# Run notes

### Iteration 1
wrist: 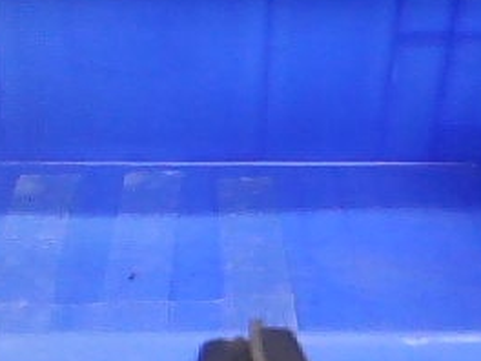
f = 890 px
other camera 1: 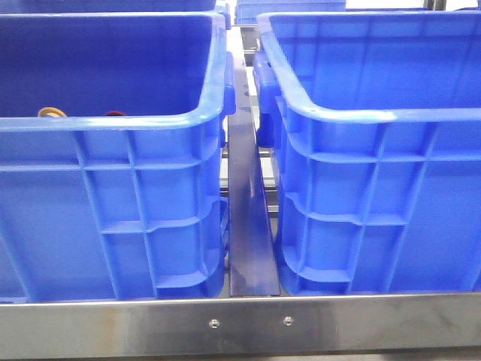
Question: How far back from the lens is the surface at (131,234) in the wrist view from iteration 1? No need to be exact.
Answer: 41 cm.

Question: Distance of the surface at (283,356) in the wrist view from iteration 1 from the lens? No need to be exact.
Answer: 11 cm.


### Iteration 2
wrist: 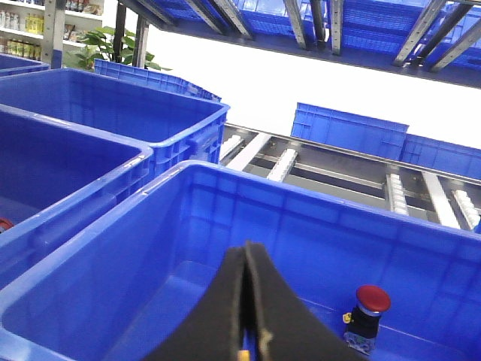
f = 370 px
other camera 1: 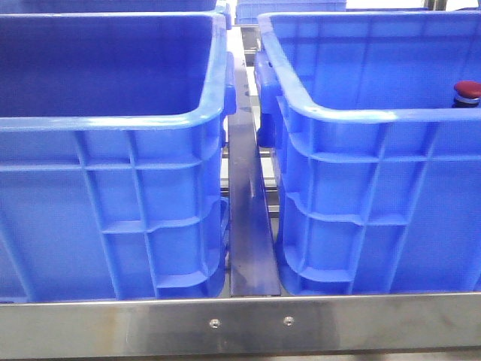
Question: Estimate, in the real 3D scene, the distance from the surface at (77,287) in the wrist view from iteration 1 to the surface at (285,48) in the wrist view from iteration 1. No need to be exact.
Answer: 15 cm.

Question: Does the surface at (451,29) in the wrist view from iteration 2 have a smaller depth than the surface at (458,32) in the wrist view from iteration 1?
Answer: No.

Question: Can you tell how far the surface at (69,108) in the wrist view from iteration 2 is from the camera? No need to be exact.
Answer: 88 cm.

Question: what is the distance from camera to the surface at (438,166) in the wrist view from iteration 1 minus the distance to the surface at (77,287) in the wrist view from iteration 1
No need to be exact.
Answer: 8 cm.

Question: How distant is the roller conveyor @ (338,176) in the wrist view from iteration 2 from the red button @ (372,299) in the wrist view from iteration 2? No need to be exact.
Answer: 57 cm.

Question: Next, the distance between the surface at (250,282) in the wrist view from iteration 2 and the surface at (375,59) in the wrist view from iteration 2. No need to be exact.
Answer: 131 cm.

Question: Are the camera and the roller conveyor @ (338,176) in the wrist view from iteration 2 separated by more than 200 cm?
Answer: No.

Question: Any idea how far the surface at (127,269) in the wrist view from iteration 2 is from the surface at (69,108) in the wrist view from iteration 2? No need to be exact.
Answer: 63 cm.

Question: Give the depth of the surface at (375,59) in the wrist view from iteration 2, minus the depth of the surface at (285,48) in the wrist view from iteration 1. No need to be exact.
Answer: 82 cm.

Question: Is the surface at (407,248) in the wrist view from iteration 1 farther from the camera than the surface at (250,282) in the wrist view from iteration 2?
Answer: Yes.

